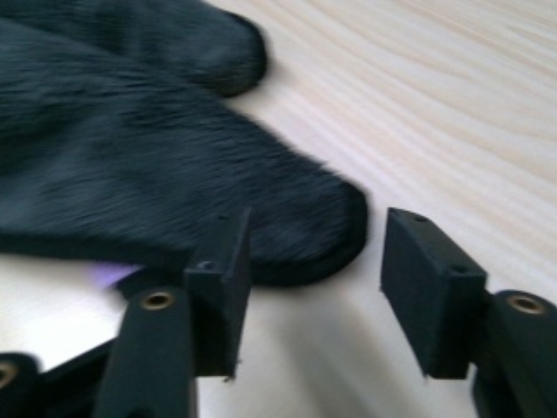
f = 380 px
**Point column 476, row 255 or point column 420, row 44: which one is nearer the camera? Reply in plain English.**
Point column 476, row 255 is the nearer one.

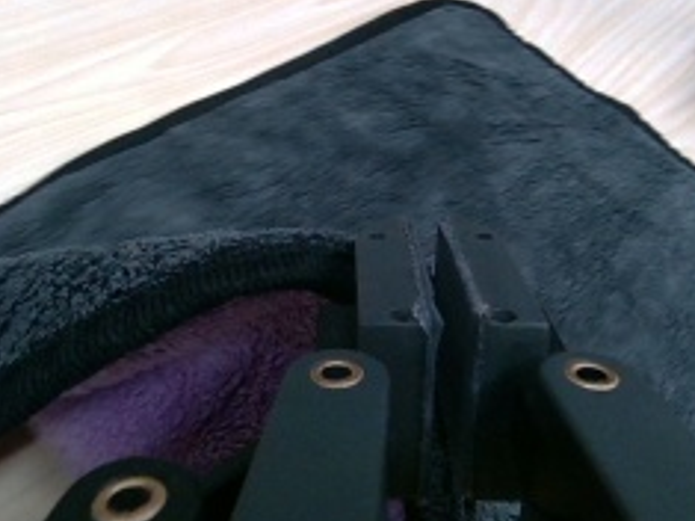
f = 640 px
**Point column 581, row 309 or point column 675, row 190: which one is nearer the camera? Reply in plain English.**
Point column 581, row 309 is the nearer one.

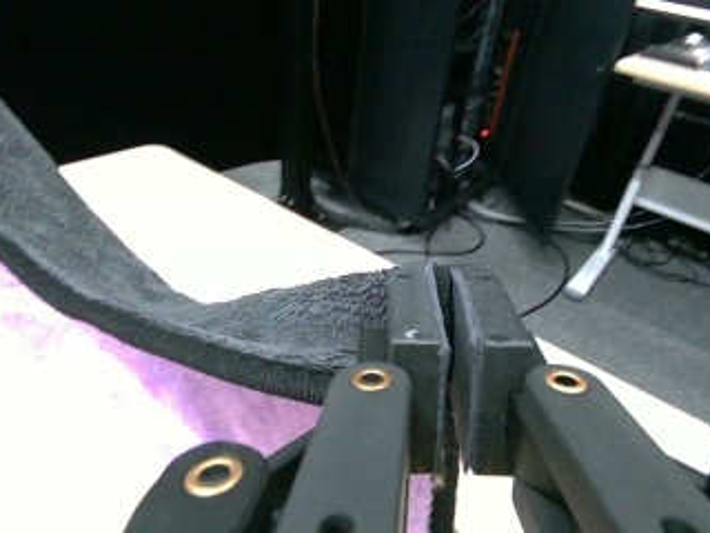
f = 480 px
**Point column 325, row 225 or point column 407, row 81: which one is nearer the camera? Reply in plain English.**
Point column 407, row 81 is the nearer one.

